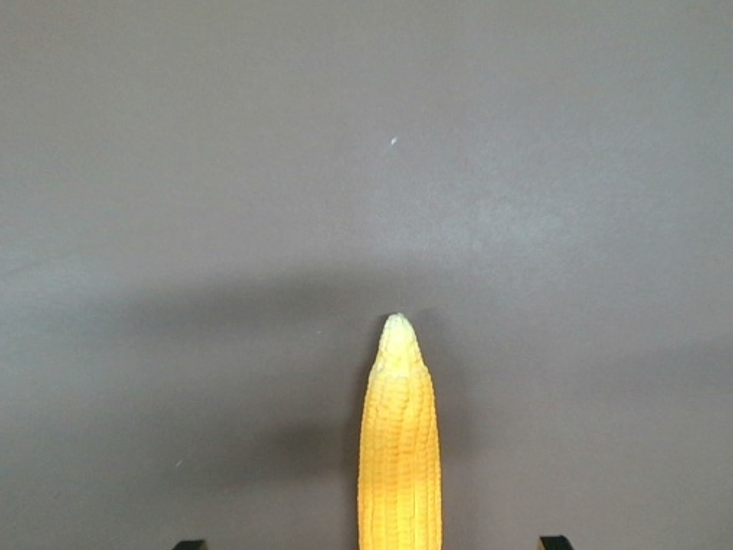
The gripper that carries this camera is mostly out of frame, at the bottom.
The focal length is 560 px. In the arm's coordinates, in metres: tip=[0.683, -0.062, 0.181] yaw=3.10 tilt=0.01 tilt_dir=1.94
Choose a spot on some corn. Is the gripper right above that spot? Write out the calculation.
Corn: at (401, 465)
Where the gripper would land: (388, 417)
Offset right in the picture ≈ 0.006 m
Offset up in the picture ≈ -0.026 m
Picture right, in the arm's axes = (cos(yaw), sin(yaw)) = (cos(3.10), sin(3.10)) = (-0.999, 0.042)
Picture up, in the arm's axes = (-sin(yaw), cos(yaw)) = (-0.042, -0.999)
Move = offset right × picture right + offset up × picture up = 0.006 × (-0.999, 0.042) + (-0.026) × (-0.042, -0.999) = (-0.005, 0.026) m
Target = tip + move = (0.683, -0.062) + (-0.005, 0.026) = (0.678, -0.036) m
Length of the move = √((-0.005)² + 0.026²) = 0.026 m
Lined up (within 0.02 m)? 0.026 ≥ 0.02, so no
